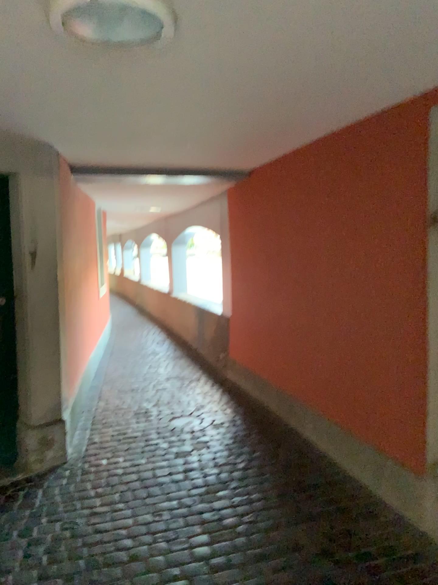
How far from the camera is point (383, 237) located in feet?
8.62

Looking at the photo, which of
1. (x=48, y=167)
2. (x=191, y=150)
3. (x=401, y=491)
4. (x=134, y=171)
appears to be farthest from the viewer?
(x=134, y=171)

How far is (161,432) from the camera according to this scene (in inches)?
144

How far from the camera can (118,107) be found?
90.4 inches

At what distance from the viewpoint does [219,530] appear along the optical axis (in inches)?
95.7

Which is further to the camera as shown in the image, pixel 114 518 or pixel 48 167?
pixel 48 167

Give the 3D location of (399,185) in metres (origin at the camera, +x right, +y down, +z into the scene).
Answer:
(0.92, -0.51, 2.48)

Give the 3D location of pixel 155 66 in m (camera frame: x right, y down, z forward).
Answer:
(-0.24, -0.83, 1.83)

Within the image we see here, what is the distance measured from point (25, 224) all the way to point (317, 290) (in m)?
1.96

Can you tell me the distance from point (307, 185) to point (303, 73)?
58.7 inches

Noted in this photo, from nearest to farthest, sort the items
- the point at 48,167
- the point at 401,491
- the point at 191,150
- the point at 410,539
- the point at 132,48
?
the point at 132,48
the point at 410,539
the point at 401,491
the point at 48,167
the point at 191,150

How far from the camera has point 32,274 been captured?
122 inches

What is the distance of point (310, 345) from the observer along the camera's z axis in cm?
345

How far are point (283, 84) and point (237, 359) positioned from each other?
333 cm

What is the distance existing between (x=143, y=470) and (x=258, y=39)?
8.29ft

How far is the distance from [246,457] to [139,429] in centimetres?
93

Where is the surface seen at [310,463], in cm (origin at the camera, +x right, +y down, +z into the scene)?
(60, 115, 314)

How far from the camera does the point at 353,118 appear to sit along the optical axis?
2664mm

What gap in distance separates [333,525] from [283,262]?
6.41ft

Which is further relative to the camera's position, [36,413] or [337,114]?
[36,413]

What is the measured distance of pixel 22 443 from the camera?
3127mm

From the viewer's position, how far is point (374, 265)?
2713 millimetres

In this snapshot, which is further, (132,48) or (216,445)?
(216,445)
